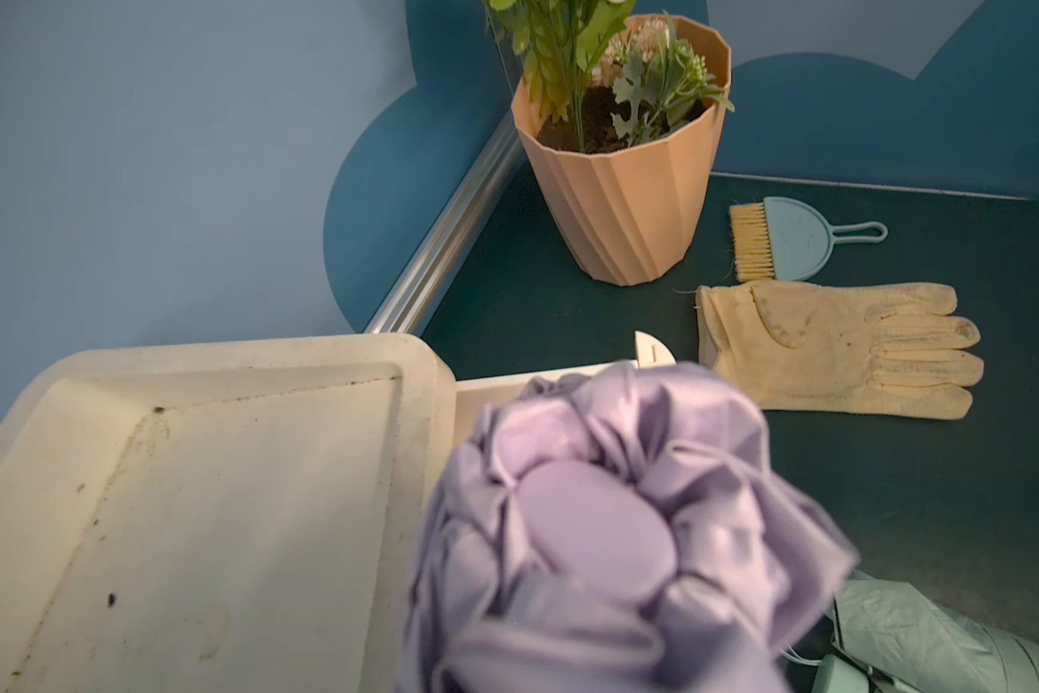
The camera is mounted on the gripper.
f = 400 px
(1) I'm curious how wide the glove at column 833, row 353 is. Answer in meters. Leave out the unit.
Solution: 0.128
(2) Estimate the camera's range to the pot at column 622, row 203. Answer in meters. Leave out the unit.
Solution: 0.359
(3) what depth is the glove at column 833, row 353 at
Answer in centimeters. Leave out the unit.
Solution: 39.3
